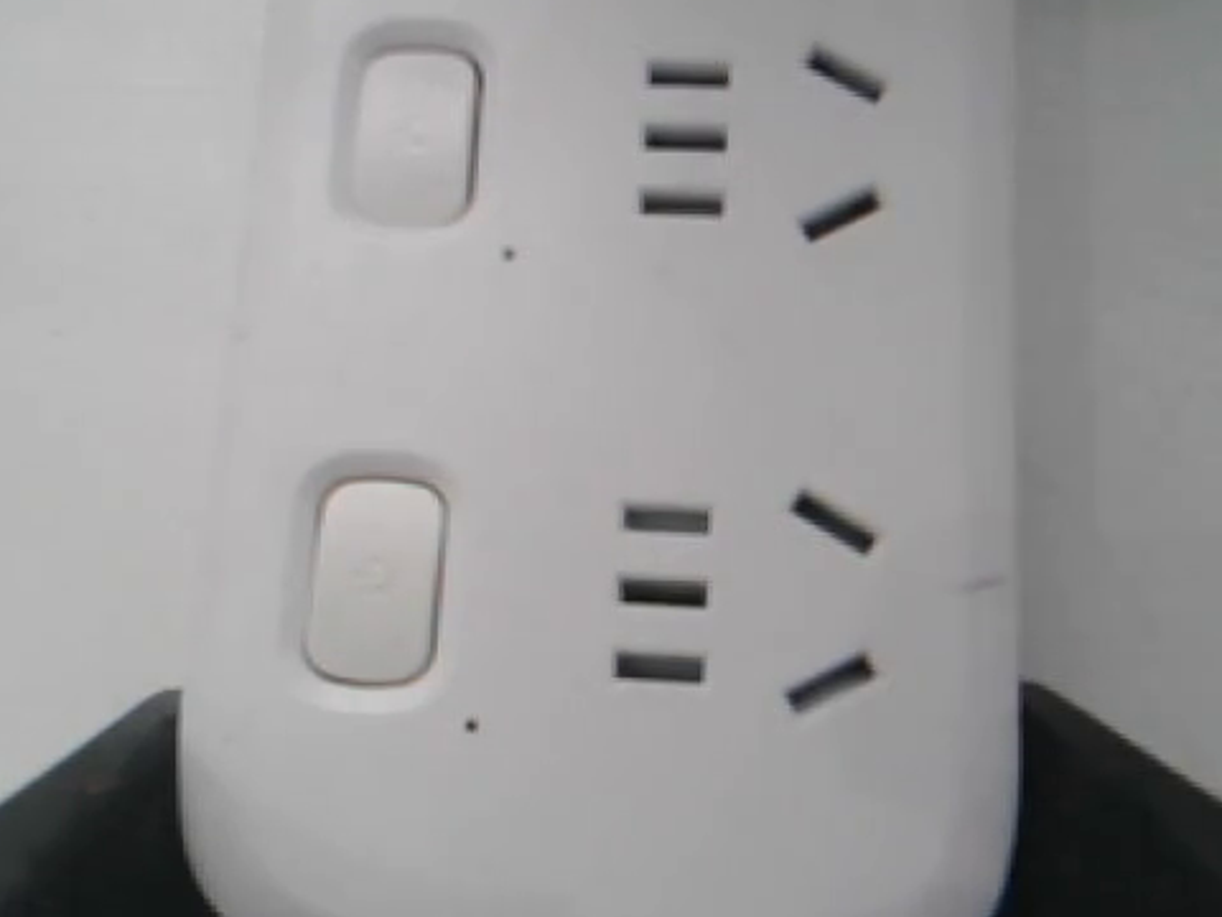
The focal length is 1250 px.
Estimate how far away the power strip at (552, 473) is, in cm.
10.3
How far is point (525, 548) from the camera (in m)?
0.10
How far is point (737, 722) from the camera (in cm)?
9.7
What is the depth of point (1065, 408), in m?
0.14
